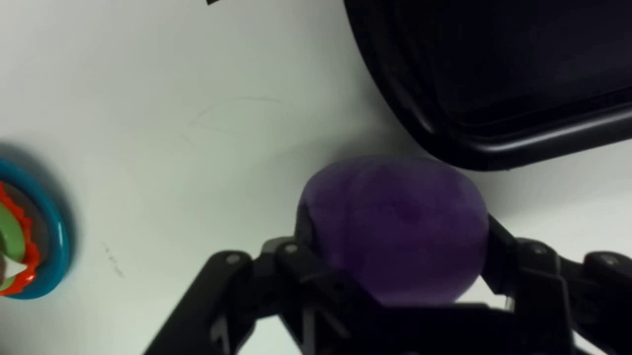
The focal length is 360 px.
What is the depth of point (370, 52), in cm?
13.8
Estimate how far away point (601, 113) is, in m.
0.13
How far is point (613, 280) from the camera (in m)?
0.10
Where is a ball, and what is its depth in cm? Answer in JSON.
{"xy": [395, 212], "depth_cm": 12.9}
